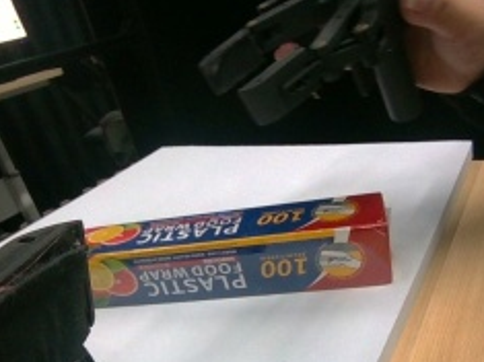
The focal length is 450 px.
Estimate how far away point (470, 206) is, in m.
0.419
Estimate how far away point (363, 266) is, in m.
0.328
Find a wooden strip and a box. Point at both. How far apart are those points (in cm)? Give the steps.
Wooden strip: at (437, 317), depth ≈ 30.3 cm
Box: at (244, 256), depth ≈ 33.8 cm
Gap across the image ≈ 13.9 cm
Depth gap = 33.8 - 30.3 = 3.5 cm
Total distance = √(gap across the image² + depth gap²) = √(13.9² + 3.5²) = 14.3 cm
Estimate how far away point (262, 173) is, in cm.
58.3
